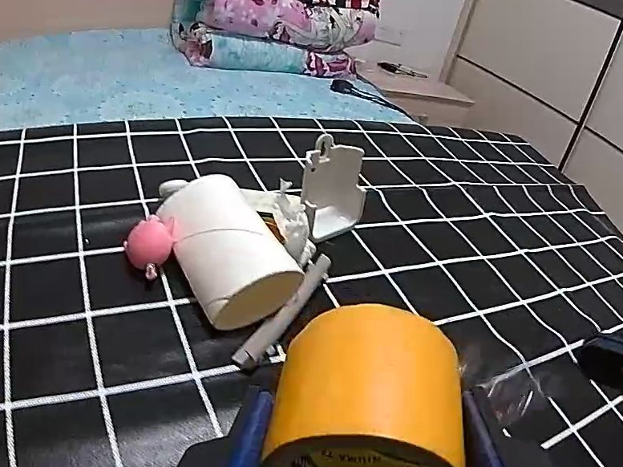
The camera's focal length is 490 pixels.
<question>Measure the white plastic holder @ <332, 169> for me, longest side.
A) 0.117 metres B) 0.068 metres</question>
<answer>B</answer>
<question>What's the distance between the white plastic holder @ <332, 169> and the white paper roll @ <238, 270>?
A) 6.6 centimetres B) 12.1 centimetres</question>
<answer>B</answer>
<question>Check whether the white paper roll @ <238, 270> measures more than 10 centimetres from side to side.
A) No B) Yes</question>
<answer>A</answer>
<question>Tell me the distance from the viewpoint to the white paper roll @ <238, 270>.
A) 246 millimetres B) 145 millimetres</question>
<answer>A</answer>
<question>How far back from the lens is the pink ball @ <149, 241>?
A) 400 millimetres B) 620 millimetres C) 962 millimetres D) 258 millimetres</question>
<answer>D</answer>
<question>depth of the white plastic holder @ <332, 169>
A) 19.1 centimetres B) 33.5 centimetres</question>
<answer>B</answer>
